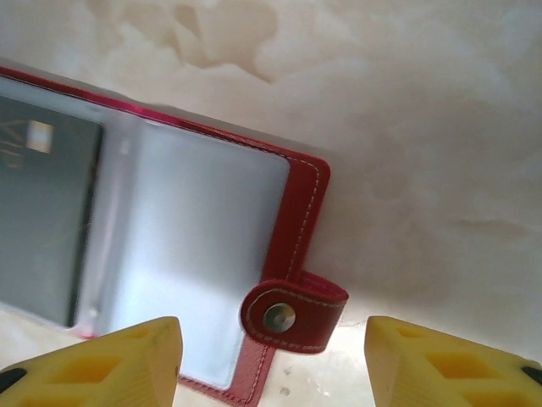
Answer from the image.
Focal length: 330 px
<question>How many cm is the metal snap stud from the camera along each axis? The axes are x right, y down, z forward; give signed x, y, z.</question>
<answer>[0.3, 3.4, 10.2]</answer>
